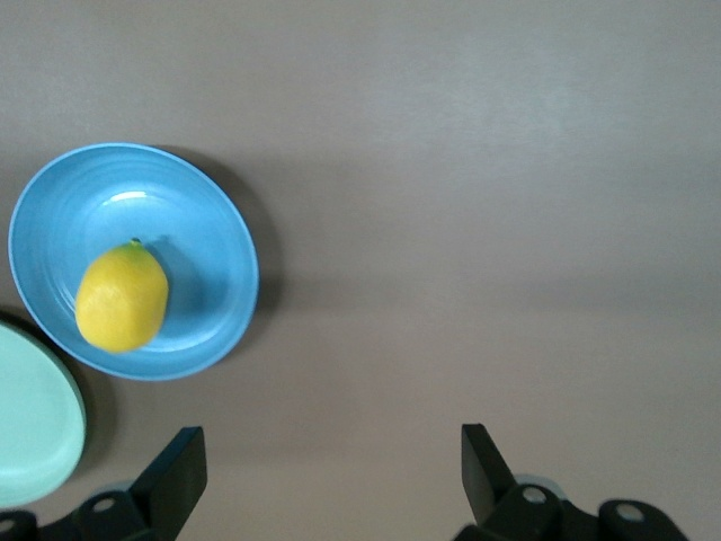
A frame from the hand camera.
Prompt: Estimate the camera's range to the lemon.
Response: 32.6 centimeters

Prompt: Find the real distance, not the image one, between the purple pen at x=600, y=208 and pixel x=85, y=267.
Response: There isn't a purple pen in this view.

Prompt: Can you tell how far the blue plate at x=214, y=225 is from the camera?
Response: 35.8 centimeters

